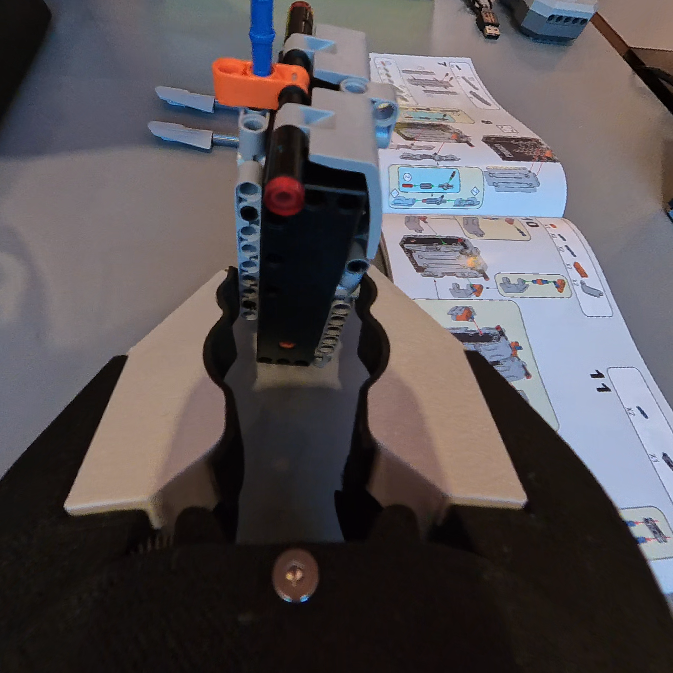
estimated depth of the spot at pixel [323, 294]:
0.12 metres
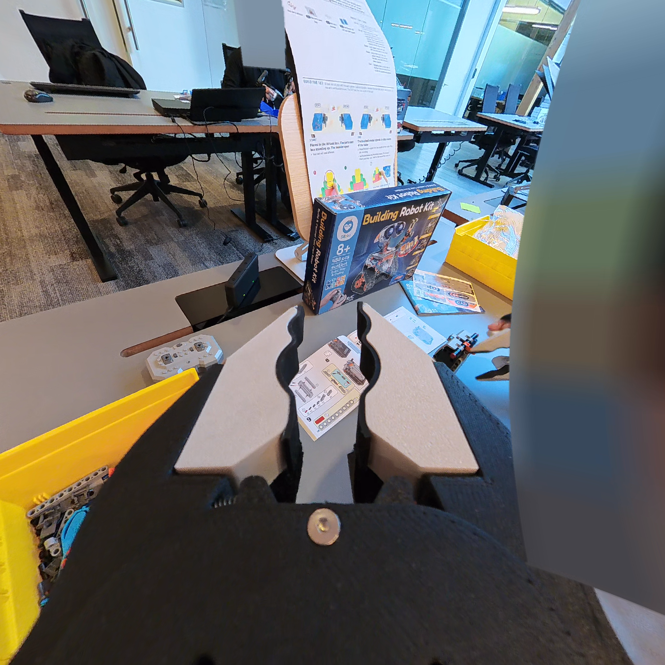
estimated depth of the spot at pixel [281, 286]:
0.65 metres
